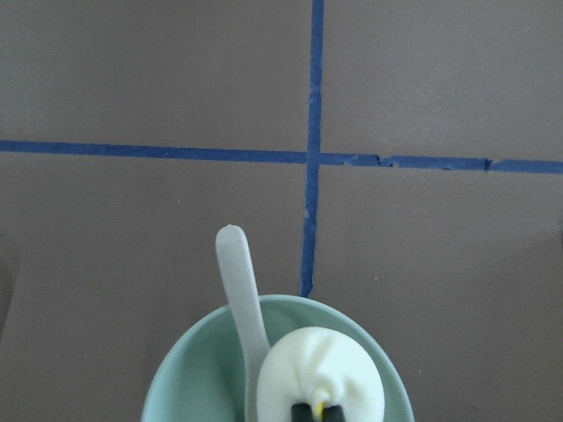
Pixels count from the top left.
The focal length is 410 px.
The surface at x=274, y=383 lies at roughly 17 centimeters from the camera.
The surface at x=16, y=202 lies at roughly 31 centimeters from the camera.
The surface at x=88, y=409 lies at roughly 26 centimeters from the camera.
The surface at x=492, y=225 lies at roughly 28 centimeters from the camera.
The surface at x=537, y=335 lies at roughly 26 centimeters from the camera.
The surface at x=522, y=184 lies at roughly 29 centimeters from the camera.
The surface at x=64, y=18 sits 37 centimeters from the camera.
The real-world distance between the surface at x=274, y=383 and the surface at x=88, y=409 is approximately 17 centimeters.
